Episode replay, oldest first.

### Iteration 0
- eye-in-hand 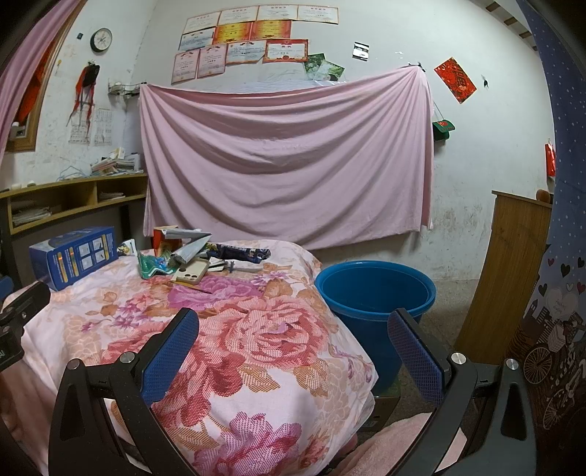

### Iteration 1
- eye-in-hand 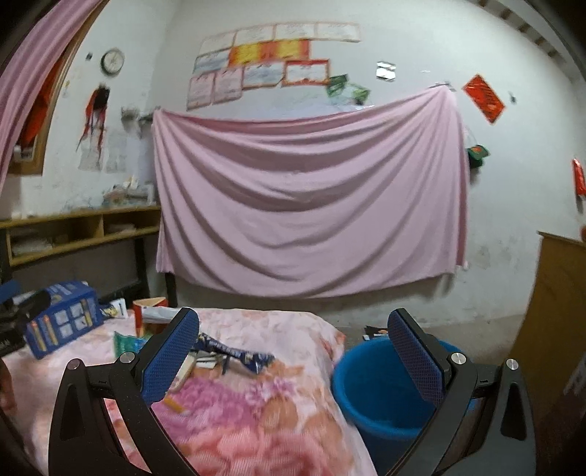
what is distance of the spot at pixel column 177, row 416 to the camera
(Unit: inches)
6.3

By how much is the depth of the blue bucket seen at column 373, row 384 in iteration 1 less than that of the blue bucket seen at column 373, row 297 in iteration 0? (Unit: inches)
6.4

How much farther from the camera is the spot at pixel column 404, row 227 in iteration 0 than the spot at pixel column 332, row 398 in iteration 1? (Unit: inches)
39.3

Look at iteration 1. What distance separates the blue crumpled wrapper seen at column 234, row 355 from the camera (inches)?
9.6

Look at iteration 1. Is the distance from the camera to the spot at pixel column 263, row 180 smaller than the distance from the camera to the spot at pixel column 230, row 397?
No.

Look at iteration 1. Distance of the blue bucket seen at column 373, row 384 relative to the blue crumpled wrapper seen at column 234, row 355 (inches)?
13.3

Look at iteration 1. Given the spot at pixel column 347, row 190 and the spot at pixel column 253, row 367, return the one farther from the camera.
spot at pixel column 347, row 190

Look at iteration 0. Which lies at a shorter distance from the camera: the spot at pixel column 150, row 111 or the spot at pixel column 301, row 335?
spot at pixel column 301, row 335

